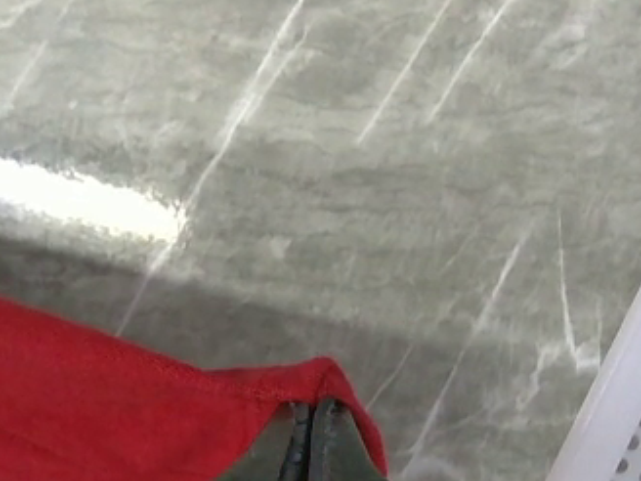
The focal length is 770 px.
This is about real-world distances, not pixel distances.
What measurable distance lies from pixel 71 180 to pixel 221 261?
0.062 m

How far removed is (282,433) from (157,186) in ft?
0.593

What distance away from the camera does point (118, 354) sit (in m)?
0.274

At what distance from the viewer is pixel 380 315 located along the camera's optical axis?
0.919ft

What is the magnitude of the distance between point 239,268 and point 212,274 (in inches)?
0.40

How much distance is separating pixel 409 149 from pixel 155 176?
0.092 m

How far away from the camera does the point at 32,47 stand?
286 millimetres

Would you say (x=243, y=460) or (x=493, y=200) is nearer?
(x=243, y=460)

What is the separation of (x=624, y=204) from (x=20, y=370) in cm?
22.5

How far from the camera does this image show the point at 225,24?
0.284m

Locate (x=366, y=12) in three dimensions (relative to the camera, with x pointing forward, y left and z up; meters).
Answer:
(0.282, -0.016, 0.080)

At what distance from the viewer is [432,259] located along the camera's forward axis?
28.0 centimetres

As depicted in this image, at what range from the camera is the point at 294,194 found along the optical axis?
0.925 ft

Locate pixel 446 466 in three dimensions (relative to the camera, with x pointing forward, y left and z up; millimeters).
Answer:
(279, -47, -84)

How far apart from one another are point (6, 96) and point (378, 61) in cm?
13.5

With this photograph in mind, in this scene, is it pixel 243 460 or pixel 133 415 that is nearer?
pixel 243 460

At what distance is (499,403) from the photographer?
0.912ft

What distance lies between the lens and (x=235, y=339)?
28.2cm

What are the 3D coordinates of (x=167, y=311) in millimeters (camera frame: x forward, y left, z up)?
(283, 56, -27)

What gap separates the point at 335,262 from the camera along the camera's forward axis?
0.281 m

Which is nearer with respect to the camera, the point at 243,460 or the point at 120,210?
the point at 243,460
